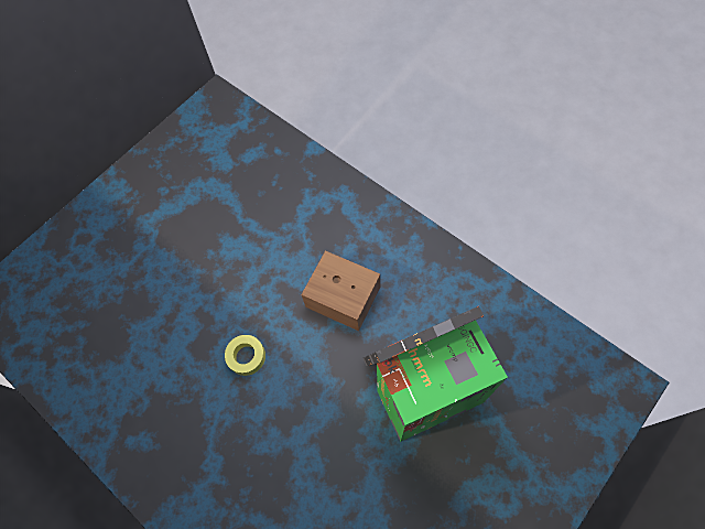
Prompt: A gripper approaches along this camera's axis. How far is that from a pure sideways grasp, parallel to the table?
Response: 66 degrees

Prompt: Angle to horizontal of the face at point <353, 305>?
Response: 0 degrees

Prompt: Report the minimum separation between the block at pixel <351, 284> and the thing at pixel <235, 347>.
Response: 0.09 m

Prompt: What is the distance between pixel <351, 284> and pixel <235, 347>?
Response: 0.20 m

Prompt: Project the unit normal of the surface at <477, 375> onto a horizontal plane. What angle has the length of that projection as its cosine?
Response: 90 degrees

